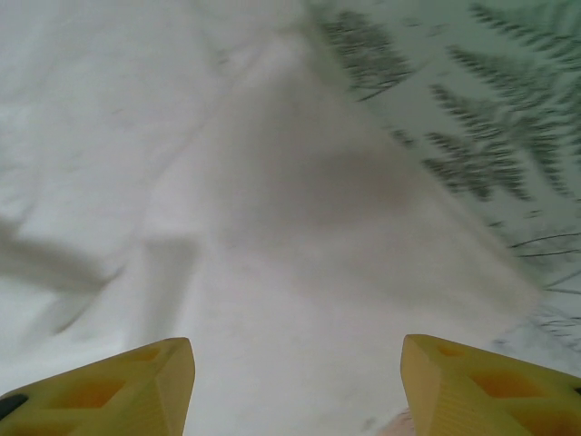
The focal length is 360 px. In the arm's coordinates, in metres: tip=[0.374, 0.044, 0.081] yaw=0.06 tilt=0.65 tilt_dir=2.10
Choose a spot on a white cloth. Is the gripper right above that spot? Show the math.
White cloth: at (272, 236)
Going straight down, the gripper lands at: (345, 316)
Gap right in the picture ≈ -0.033 m
Gap up in the picture ≈ 0.036 m
Picture right, in the arm's axes = (cos(yaw), sin(yaw)) = (cos(0.06), sin(0.06)) = (0.998, 0.060)
Picture up, in the arm's axes = (-sin(yaw), cos(yaw)) = (-0.060, 0.998)
Move = gap right * picture right + gap up * picture up = -0.033 * (0.998, 0.060) + 0.036 * (-0.060, 0.998) = (-0.035, 0.034) m
Goal = tip + move = (0.374, 0.044) + (-0.035, 0.034) = (0.339, 0.078) m
Distance to move = sqrt((-0.035)^2 + 0.034^2) = 0.049 m
Lined up (within 0.02 m)? 0.049 >= 0.02, so no
